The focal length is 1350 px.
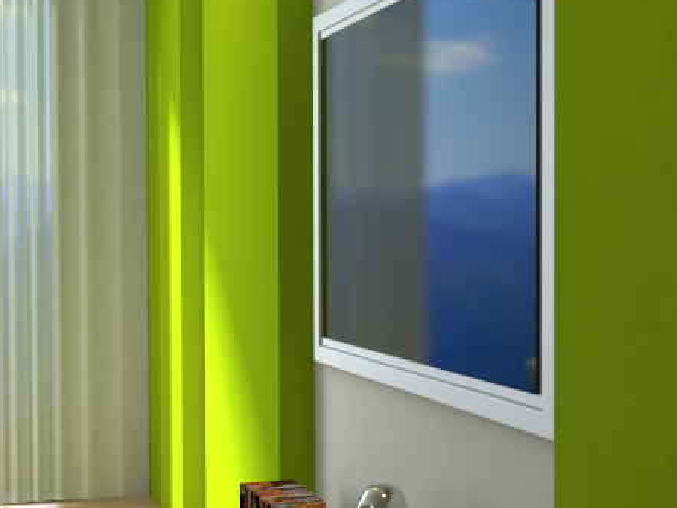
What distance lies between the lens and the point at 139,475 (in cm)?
620

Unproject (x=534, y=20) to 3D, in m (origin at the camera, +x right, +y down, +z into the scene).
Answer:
(0.34, -0.40, 2.30)

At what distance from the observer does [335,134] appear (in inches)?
137

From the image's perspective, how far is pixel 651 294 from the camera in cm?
178

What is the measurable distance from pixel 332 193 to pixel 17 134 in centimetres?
275

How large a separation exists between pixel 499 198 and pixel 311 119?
144cm

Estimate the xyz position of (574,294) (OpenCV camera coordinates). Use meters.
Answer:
(0.35, 0.06, 2.01)

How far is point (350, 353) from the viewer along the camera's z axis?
3.39 metres

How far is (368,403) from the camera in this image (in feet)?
11.0

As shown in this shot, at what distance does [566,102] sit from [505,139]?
0.40 m

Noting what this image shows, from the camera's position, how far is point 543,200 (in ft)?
7.45

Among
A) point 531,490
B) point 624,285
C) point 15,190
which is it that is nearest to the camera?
point 624,285

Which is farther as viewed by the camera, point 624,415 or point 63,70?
point 63,70

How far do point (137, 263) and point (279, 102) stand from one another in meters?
2.54

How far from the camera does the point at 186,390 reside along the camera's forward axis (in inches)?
211

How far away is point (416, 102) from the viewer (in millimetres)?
2893

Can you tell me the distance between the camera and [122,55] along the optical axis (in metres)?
6.15

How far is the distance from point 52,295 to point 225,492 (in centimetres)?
179

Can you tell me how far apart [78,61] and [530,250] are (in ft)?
13.2

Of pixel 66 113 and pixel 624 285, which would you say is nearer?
pixel 624 285

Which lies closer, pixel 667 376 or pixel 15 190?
pixel 667 376

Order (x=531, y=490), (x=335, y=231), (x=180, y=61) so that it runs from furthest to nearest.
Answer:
(x=180, y=61) > (x=335, y=231) > (x=531, y=490)

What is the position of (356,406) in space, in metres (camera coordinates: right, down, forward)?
(0.05, 0.39, 3.44)
